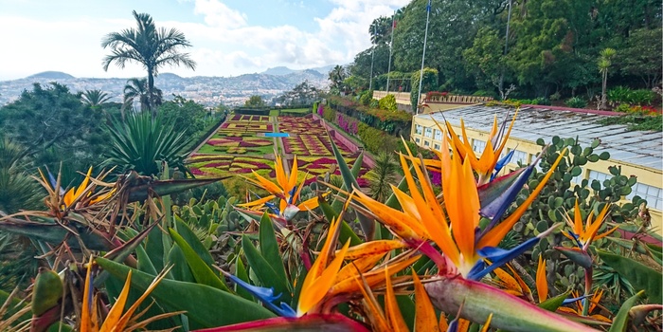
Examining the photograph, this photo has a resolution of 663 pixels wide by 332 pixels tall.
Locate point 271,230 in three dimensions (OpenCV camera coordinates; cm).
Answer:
(-13, 14, 81)

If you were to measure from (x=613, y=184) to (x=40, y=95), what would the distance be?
13.0m

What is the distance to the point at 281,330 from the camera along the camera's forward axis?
0.41m

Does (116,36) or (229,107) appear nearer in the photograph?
(116,36)

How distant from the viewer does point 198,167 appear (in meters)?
14.4

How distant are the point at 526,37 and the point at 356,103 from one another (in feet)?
36.7

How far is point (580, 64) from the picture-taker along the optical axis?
21344mm

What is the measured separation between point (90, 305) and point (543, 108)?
1540cm

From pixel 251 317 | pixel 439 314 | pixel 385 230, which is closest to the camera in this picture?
pixel 251 317

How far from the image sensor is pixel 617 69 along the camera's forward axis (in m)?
19.7

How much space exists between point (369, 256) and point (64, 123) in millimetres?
12085

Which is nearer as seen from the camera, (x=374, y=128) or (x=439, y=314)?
(x=439, y=314)

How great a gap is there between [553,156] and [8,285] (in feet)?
13.2

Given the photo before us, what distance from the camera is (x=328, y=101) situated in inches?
1307

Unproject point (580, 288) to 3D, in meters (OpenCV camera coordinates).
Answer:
(1.26, 0.62, 1.88)

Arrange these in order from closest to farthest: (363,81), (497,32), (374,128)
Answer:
1. (374,128)
2. (497,32)
3. (363,81)

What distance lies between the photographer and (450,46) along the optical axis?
25.7 metres

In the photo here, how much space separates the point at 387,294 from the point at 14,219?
27.4 inches

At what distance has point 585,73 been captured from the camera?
21125 millimetres

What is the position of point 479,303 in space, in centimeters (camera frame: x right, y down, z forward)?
(16, 15, 40)

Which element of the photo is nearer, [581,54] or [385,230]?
[385,230]

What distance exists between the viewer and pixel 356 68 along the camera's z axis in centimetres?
4138

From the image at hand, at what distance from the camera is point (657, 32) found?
58.1 ft
